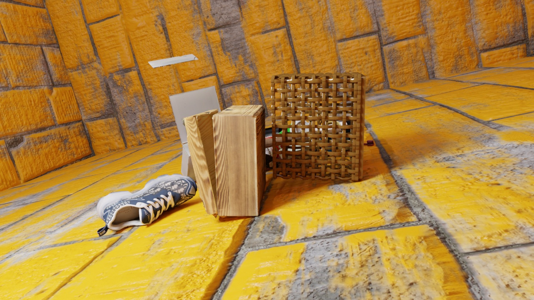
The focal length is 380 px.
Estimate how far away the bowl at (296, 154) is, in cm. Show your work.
Edges: (275, 156), (311, 156)
Actual size ≈ 11.2 cm
Size in pixels = 311 − 275 = 36 px
Depth = focal length × actual size ÷ size in pixels = 380 × 11.2 ÷ 36 = 118.2 cm
